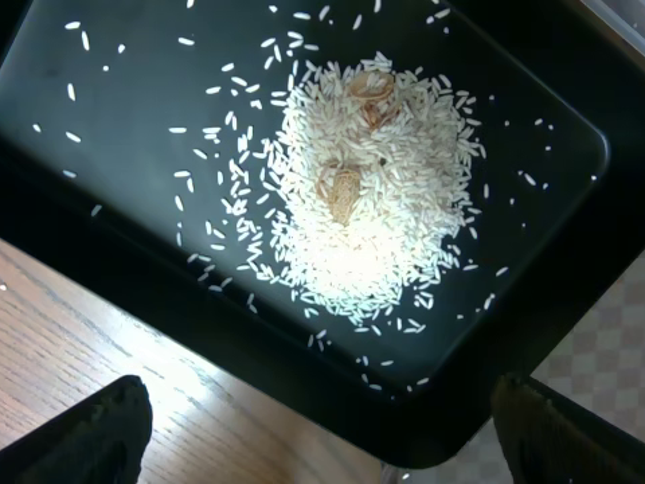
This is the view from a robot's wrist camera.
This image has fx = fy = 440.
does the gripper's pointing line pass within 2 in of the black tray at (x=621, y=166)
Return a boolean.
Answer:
false
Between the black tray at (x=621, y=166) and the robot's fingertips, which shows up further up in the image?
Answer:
The black tray at (x=621, y=166).
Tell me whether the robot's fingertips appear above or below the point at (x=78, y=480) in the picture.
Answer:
Above.
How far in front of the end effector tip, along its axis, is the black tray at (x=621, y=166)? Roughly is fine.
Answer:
Roughly 5 in.
